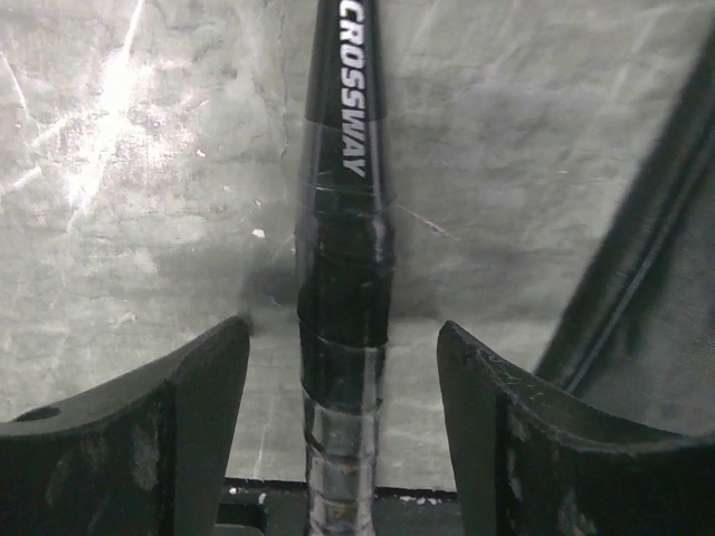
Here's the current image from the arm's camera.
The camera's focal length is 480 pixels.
Operator: Point (173,191) is how far from the camera in cm? Answer in a sentence.
Robot: Measured from the camera, point (173,191) is 13 cm away.
Operator: I need to know which is nearer the camera, point (124,342) or point (573,166). Answer in a sentence.
Robot: From the camera's viewpoint, the closer of point (124,342) and point (573,166) is point (573,166).
Operator: point (431,289) vs point (49,65), which is further away
Answer in a sentence.
Robot: Of the two, point (431,289) and point (49,65), the farther is point (431,289).
Operator: From where this photo was taken, how far away is point (11,102) in cm? Answer in a sentence.
Robot: The estimated depth of point (11,102) from the camera is 11 cm.
Operator: What's the depth to point (210,158) in cm? Answer in a sentence.
Robot: The distance from the camera to point (210,158) is 12 cm.
